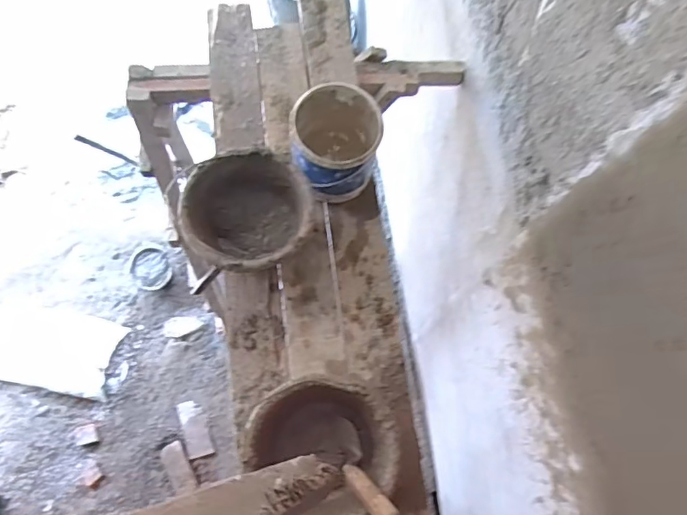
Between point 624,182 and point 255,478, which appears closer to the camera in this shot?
point 255,478

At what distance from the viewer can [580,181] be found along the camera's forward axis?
0.856m

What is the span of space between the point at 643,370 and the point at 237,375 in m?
0.720

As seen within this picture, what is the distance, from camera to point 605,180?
2.559ft

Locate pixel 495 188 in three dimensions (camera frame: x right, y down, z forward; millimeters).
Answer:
(363, -166, 1245)

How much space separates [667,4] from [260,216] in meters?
0.783

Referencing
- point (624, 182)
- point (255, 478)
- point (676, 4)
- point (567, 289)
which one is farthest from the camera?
point (567, 289)

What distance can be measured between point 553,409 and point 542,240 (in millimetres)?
367

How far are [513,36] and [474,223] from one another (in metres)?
0.500

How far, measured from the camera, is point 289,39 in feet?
4.205

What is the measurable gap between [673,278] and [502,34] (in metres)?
0.703

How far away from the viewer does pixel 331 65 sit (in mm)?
1260

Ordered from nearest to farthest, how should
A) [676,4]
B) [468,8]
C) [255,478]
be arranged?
[255,478] → [676,4] → [468,8]

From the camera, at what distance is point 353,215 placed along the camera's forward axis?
1154 millimetres

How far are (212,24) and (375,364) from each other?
36.29 inches

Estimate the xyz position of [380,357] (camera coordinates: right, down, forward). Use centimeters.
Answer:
(7.7, 20.5, 106.5)

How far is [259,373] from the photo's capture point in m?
1.062

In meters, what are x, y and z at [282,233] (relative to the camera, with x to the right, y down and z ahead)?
(-0.129, -0.050, 1.099)

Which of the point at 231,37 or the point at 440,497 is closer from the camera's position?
the point at 231,37

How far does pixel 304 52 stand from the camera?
1.274m

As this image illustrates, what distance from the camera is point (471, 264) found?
1543 millimetres

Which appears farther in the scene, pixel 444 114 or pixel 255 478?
pixel 444 114

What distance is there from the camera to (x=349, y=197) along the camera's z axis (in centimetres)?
115.2
